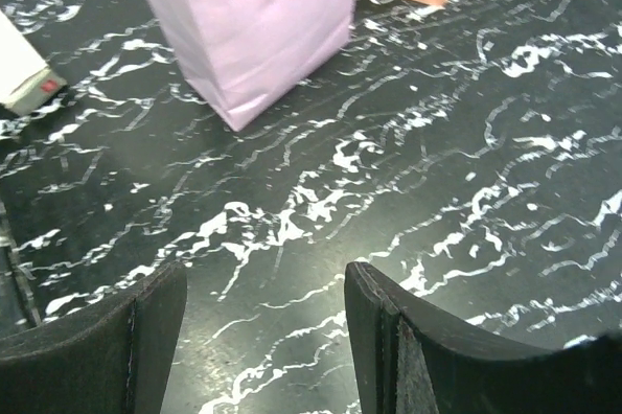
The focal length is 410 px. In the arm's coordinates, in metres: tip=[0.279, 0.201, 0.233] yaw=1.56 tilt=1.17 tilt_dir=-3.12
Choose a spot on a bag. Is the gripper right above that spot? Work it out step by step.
Bag: pixel (256, 30)
Going straight down, the gripper lands at: (293, 311)
Offset right in the picture ≈ -0.017 m
Offset up in the picture ≈ 0.181 m
Picture right, in the arm's axes = (cos(yaw), sin(yaw)) = (cos(1.56), sin(1.56)) = (0.011, 1.000)
Picture up, in the arm's axes = (-sin(yaw), cos(yaw)) = (-1.000, 0.011)
Move = offset right × picture right + offset up × picture up = -0.017 × (0.011, 1.000) + 0.181 × (-1.000, 0.011) = (-0.181, -0.015) m
New position = tip + move = (0.279, 0.201) + (-0.181, -0.015) = (0.098, 0.186) m
Length of the move = √((-0.181)² + (-0.015)²) = 0.182 m
Lined up (within 0.02 m)? 0.182 ≥ 0.02, so no
